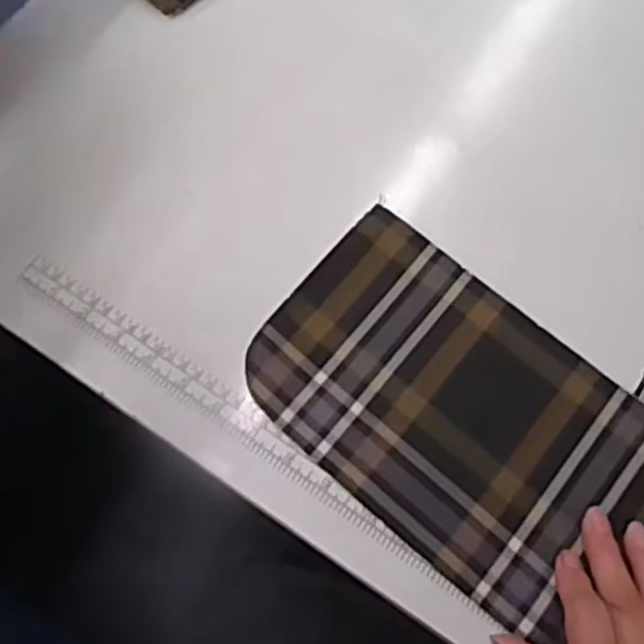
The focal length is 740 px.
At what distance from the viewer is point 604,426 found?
417mm

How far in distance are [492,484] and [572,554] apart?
5.4cm

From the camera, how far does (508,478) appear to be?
0.41 metres

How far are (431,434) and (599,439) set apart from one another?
0.312 feet

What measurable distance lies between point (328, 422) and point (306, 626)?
216 millimetres

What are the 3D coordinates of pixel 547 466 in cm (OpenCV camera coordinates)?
(12.7, 8.0, 41.3)

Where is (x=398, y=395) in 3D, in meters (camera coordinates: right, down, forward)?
(0.045, 0.042, 0.430)

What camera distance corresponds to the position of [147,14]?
518 millimetres

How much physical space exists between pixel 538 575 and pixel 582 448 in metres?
0.07

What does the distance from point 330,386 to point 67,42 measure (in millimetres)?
306

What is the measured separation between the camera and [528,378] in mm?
431

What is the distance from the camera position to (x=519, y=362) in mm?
433

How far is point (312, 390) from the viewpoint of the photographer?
0.43 m

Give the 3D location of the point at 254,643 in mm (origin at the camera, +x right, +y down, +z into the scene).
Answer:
(-48, 236, 560)

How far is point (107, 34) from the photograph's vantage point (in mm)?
517

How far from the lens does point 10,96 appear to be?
0.51 m

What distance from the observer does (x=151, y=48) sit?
0.51m

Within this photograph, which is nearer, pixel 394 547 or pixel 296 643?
pixel 394 547

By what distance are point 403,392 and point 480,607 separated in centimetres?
12.1
